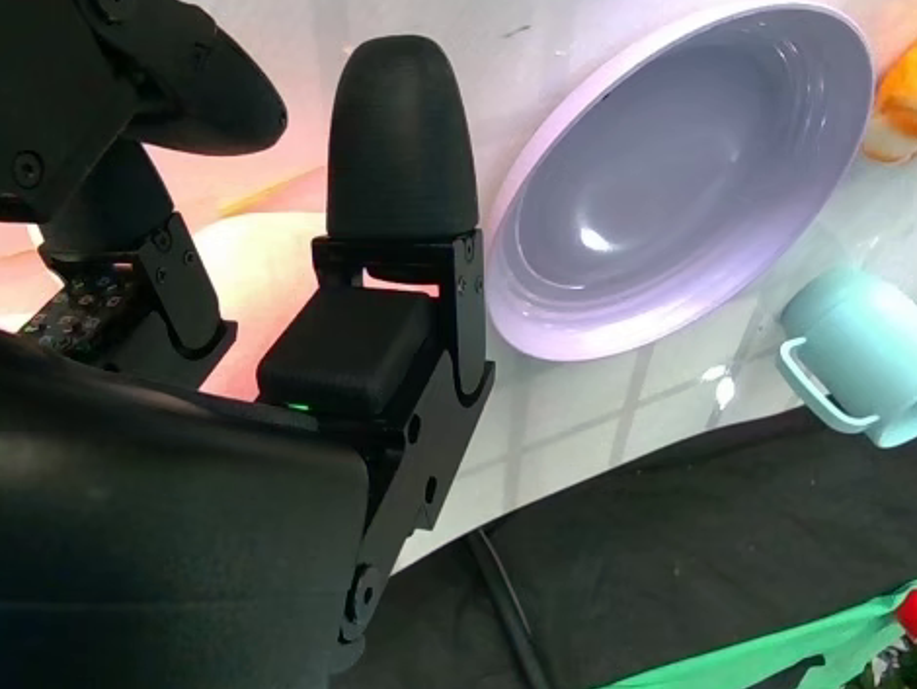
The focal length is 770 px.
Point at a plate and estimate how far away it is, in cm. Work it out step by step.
Location: (775, 69)
Opposite edges: (508, 343), (839, 11)
Span in pixels = √((839 − 508)² + (343 − 11)²) = 469 px
True span ≈ 18.8 cm
Depth = focal length × true span ÷ span in pixels = 770 × 18.8 ÷ 469 = 30.9 cm
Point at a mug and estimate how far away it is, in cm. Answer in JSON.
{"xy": [882, 356], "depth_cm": 44.3}
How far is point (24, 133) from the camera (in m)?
0.080
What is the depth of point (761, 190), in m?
0.372
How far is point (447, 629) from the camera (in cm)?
82.5
